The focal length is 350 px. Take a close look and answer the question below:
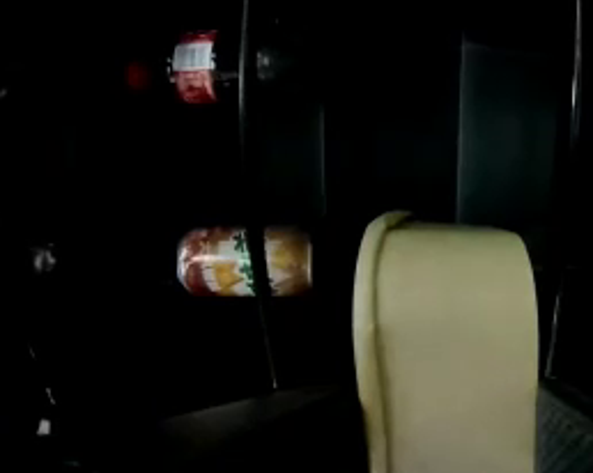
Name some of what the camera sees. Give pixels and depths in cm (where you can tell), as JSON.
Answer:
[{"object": "container", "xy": [447, 373]}, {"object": "can", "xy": [237, 258], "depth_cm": 32.8}]

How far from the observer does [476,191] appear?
34.5cm

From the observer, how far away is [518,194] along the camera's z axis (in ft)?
1.103

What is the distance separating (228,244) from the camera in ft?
1.094

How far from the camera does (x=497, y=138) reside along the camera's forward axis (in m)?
0.323

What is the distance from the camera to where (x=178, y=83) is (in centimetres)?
29.4

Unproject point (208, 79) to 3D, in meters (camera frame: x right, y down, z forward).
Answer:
(-0.078, -0.124, 0.286)

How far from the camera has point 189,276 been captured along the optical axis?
0.337m

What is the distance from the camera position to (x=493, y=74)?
302mm

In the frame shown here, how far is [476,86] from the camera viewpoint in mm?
310
